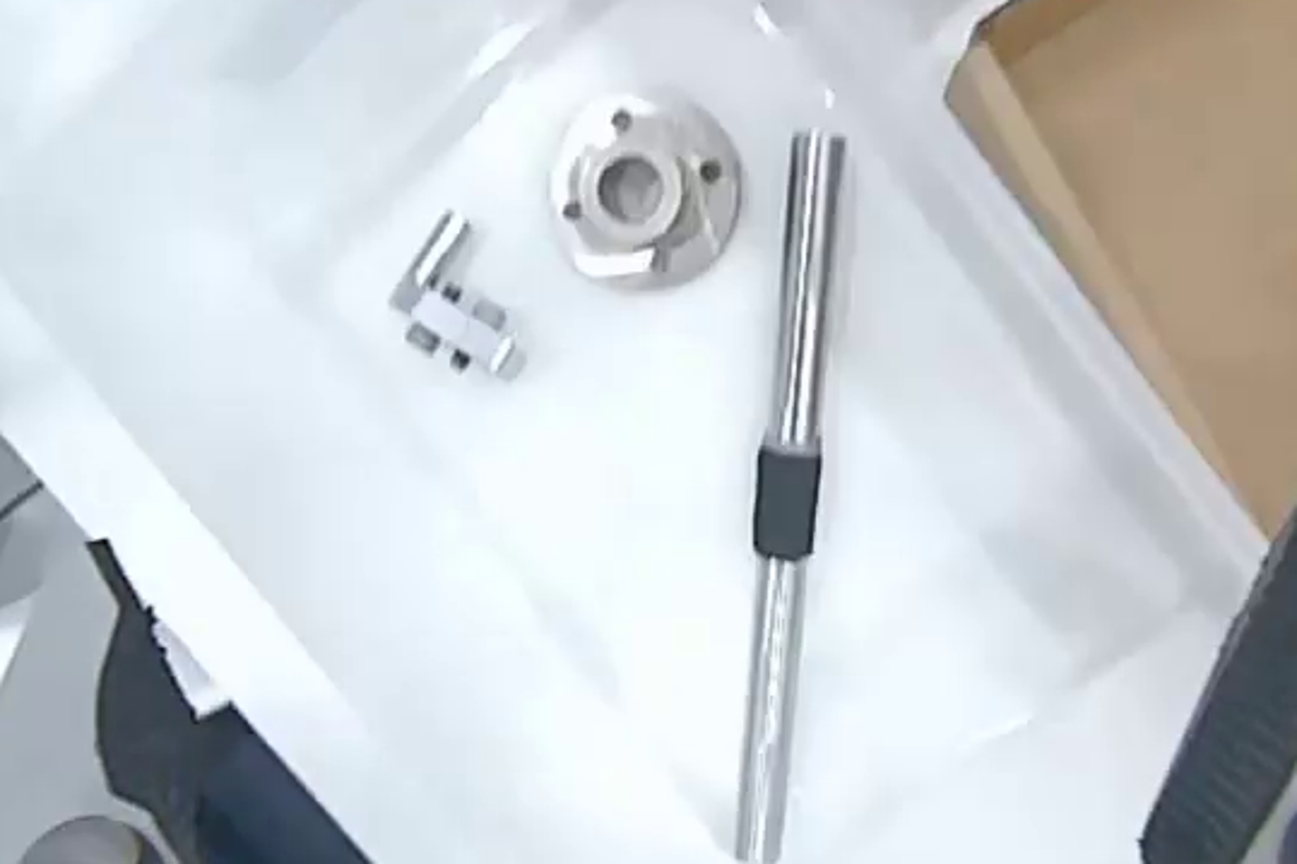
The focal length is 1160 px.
true width of the round flange at pixel (643, 174) (cm): 6
estimated depth of the round flange at pixel (643, 174) (cm): 34
